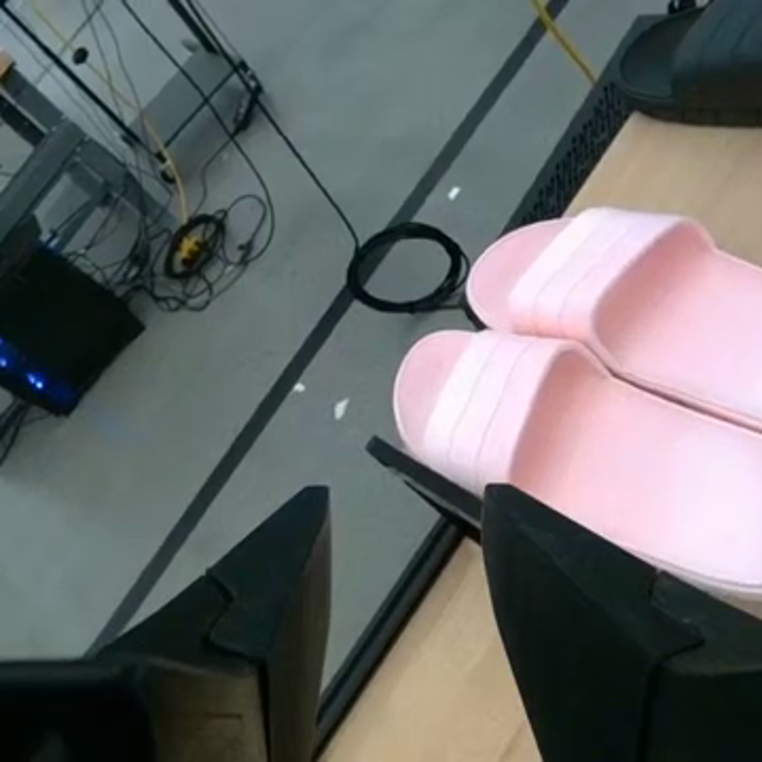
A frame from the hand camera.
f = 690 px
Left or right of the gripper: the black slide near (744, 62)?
Right
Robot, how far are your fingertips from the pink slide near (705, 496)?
Around 26.9 centimetres
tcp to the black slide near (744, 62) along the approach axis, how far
Around 35.6 centimetres
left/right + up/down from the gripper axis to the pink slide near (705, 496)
16.3 centimetres to the right and 10.2 centimetres down
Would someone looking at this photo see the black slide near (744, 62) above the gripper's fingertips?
Yes
